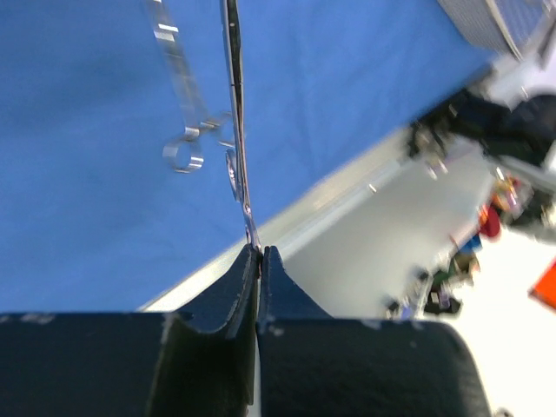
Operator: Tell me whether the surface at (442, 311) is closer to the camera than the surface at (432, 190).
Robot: No
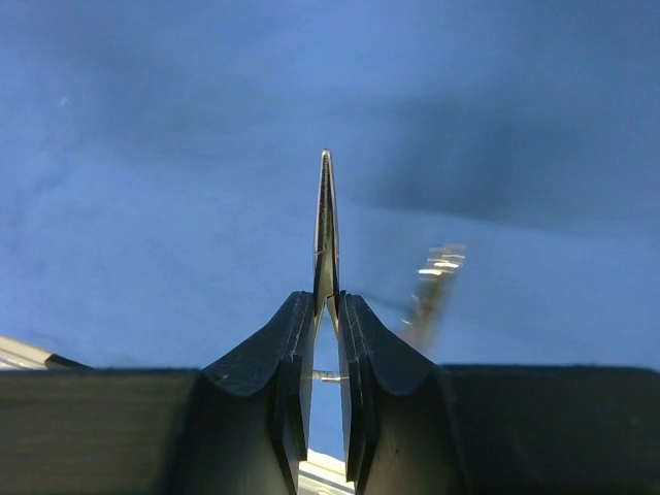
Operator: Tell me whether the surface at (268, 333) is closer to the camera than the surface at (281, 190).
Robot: Yes
